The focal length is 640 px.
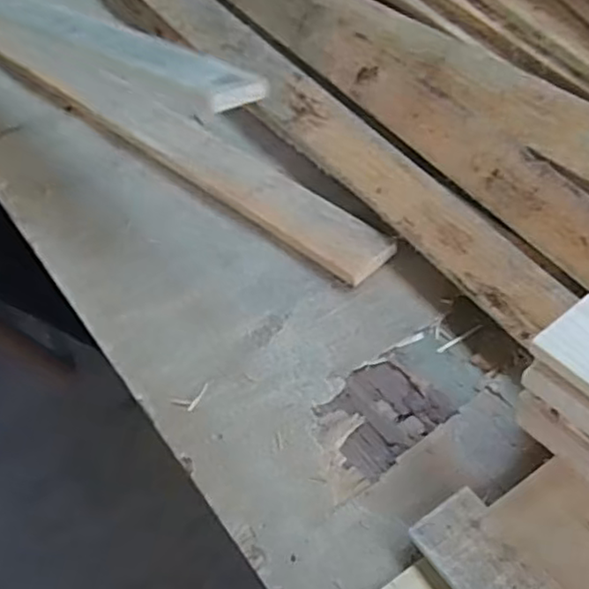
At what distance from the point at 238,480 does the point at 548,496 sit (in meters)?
0.255

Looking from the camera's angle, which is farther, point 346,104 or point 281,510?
point 346,104

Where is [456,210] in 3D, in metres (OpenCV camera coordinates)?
(0.157, -0.078, 0.619)

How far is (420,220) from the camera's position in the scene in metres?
0.635

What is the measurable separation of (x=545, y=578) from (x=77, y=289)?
0.537 meters

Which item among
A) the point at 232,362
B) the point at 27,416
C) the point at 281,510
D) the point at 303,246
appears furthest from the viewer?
the point at 27,416

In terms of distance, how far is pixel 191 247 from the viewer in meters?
0.730

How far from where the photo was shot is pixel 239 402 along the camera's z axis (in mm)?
587

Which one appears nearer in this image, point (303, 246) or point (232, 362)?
point (232, 362)

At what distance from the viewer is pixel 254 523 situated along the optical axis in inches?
20.06

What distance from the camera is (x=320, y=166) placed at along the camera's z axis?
2.460 feet

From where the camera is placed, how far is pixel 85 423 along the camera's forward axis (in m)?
1.392

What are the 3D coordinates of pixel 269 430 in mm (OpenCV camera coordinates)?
(-19, 119, 559)

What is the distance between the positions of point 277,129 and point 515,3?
0.936 ft

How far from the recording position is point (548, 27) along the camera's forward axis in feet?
2.170

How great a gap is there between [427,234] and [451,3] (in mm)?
283

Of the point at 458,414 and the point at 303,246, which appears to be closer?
the point at 458,414

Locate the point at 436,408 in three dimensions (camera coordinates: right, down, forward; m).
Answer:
(0.124, 0.098, 0.536)

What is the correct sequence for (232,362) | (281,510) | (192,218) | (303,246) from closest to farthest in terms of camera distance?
(281,510) < (232,362) < (303,246) < (192,218)

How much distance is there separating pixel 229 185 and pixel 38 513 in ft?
2.922

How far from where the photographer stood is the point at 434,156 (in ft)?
2.171

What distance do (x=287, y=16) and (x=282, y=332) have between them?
0.421m

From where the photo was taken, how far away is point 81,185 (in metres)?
0.842
